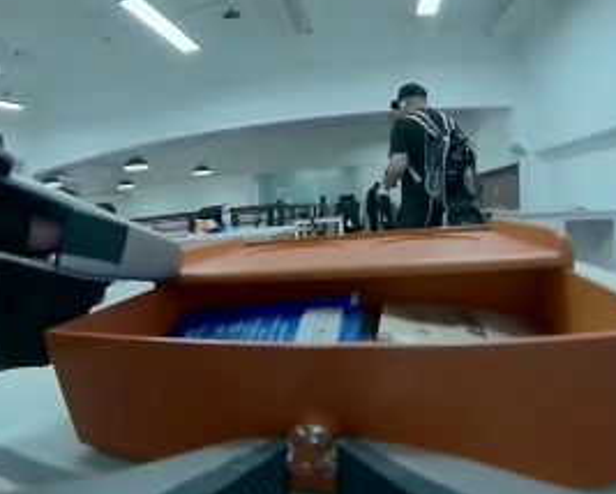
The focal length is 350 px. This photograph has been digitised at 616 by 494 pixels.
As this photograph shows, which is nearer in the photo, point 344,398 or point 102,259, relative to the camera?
point 344,398

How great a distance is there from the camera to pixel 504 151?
435.6cm

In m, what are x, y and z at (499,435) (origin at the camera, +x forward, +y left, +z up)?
(0.099, -0.064, -0.063)

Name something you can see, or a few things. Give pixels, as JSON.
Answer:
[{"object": "small knob", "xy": [314, 451]}]

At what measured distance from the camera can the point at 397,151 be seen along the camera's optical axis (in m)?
1.908

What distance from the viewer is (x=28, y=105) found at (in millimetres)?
4699

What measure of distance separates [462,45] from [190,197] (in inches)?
179.36

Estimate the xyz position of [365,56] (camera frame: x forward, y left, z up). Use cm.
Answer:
(406.3, -71.0, 239.5)

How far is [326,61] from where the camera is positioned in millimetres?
4154

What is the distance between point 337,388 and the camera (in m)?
0.108

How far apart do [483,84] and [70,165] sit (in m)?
6.148

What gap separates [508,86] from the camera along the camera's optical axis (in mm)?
3782

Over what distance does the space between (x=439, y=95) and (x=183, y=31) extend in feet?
9.813

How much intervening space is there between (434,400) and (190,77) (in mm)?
5168

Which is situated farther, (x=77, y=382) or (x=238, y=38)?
(x=238, y=38)

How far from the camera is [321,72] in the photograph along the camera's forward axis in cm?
419.2

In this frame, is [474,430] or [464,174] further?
[464,174]

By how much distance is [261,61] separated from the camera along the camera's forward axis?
4259 millimetres
